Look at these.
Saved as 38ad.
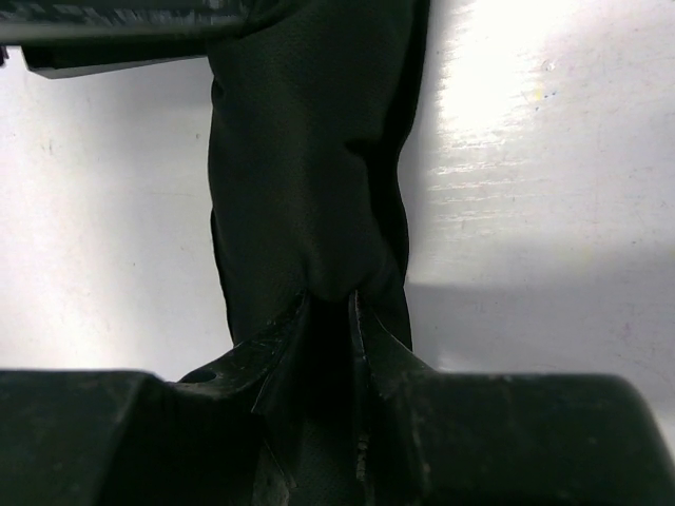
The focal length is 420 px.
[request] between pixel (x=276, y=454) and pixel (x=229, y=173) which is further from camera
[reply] pixel (x=229, y=173)
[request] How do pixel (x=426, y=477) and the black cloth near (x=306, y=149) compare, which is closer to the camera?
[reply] pixel (x=426, y=477)
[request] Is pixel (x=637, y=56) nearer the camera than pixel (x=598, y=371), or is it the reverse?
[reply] pixel (x=637, y=56)
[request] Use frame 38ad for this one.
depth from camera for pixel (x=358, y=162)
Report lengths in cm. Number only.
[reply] 13.2
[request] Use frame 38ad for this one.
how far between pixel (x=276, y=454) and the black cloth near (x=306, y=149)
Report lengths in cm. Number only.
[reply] 8.6
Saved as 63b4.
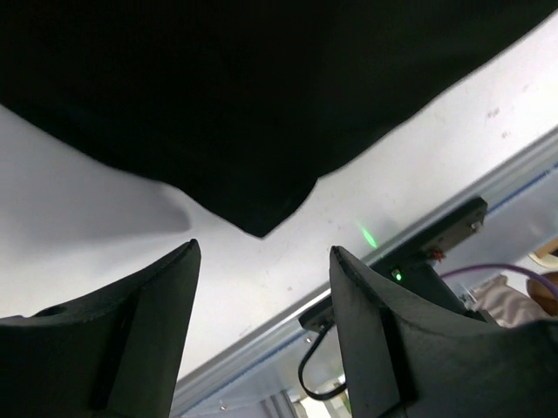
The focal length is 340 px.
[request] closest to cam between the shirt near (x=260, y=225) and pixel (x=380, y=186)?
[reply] shirt near (x=260, y=225)
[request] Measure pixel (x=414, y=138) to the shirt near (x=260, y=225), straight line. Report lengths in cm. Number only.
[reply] 9.9
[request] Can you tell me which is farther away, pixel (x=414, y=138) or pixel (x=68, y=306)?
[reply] pixel (x=414, y=138)
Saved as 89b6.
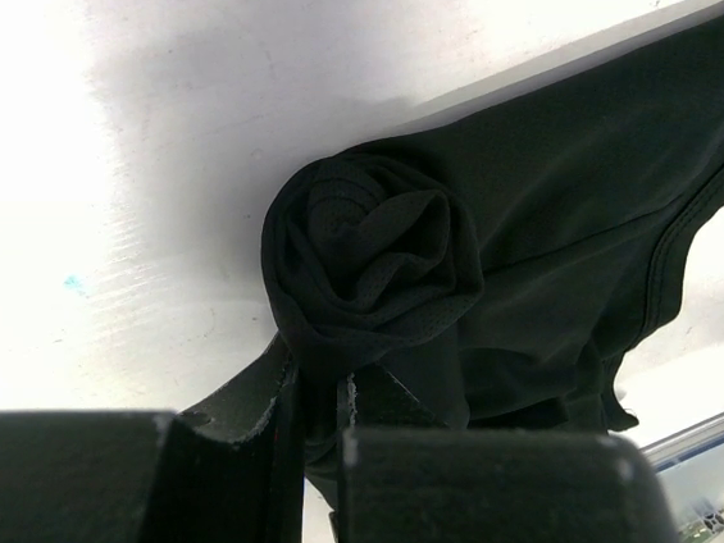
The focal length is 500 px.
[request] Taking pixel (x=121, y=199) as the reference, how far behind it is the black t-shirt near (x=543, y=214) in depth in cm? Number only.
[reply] 4.8
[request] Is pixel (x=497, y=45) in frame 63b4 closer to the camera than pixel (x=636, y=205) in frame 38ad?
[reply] no
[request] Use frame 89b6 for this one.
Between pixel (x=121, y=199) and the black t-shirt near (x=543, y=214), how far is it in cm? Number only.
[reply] 12.4
